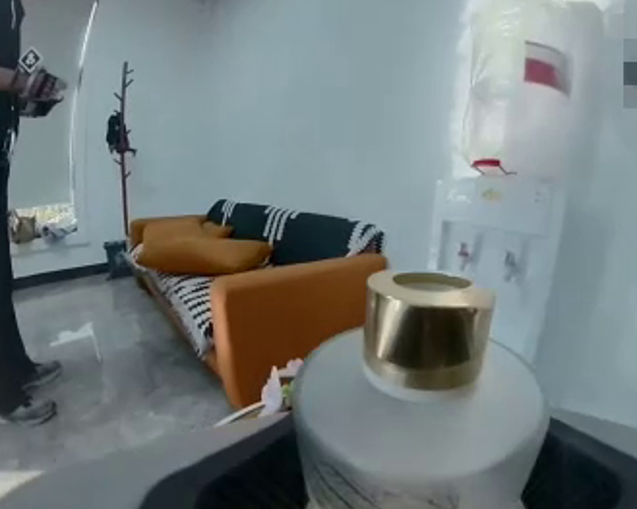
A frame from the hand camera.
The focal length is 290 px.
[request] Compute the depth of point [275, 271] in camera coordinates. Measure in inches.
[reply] Close to 35.2 in.
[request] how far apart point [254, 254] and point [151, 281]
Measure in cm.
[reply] About 56.6 cm, straight-line.
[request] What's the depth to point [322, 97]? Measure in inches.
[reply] The depth is 54.9 in.
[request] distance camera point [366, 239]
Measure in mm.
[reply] It's roughly 1188 mm from the lens.
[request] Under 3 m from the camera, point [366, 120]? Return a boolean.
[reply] true
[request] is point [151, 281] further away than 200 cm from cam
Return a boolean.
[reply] false
